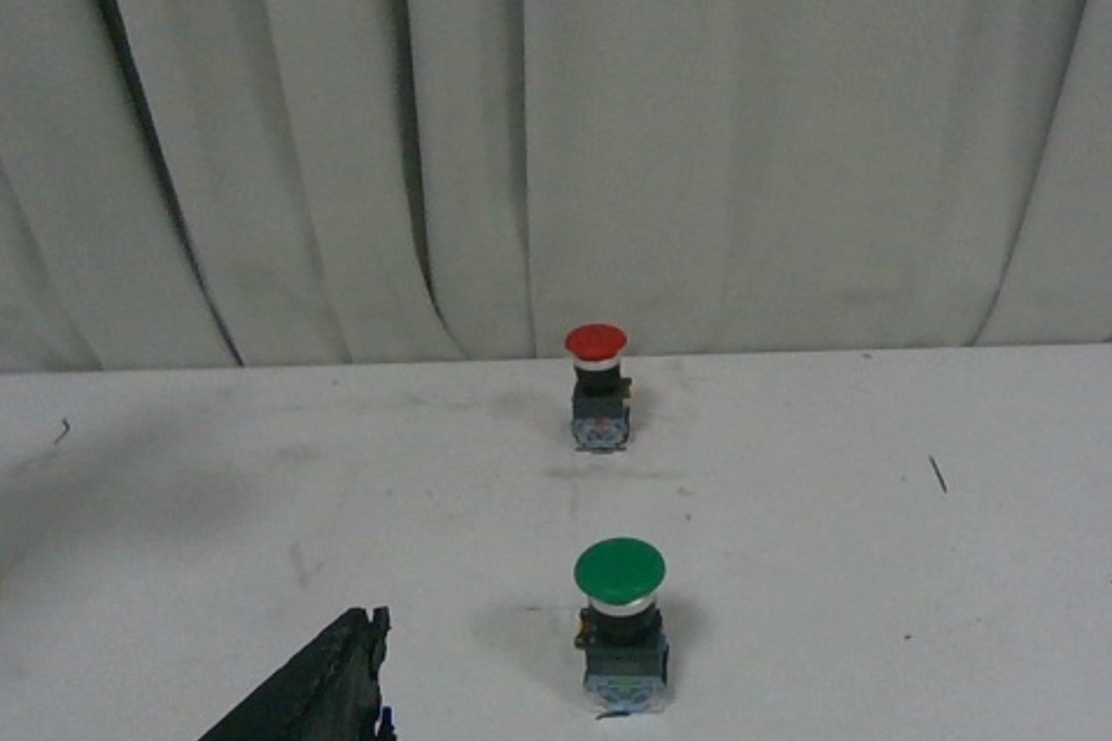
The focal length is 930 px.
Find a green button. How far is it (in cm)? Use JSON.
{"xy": [616, 569], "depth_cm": 38.4}
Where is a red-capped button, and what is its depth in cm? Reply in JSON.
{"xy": [595, 341], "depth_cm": 56.8}
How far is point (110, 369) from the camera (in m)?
0.71
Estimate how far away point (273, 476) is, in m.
0.58
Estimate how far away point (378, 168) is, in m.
0.60
